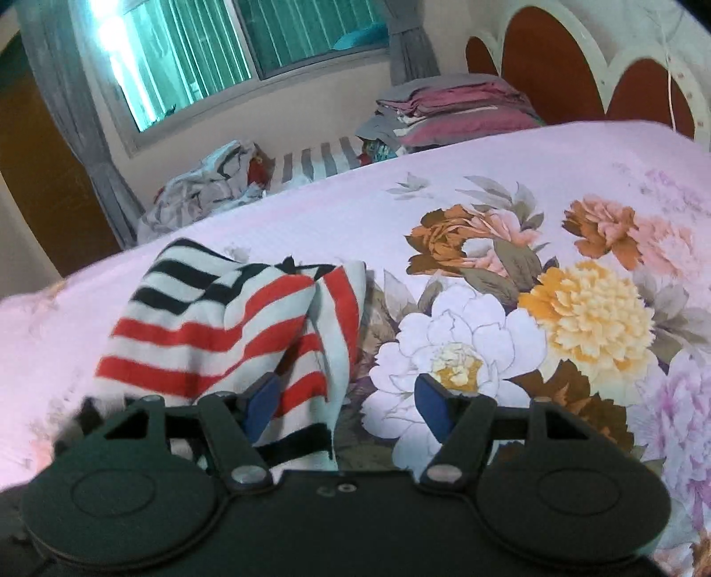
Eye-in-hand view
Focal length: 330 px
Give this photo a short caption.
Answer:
Striped garment on a floral bed
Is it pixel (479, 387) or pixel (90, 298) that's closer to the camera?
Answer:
pixel (479, 387)
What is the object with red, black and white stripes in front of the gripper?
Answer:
It is a piece of striped fabric, probably a folded garment such as a shirt.
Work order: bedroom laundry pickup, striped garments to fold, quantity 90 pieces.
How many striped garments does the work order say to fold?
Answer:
The work order says to fold 90 pieces.
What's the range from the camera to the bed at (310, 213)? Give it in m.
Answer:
0.405
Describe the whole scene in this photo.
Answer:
A black gripper reaches over a bed covered with a pink sheet printed with large flowers, where a piece of striped cloth is lying. Behind it are a window with greenish light, grey curtains, a crumpled heap of cloth and a stack of folded fabrics. A reddish-brown headboard with a pale scalloped border stands at the upper right.
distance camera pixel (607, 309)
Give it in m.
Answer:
0.193
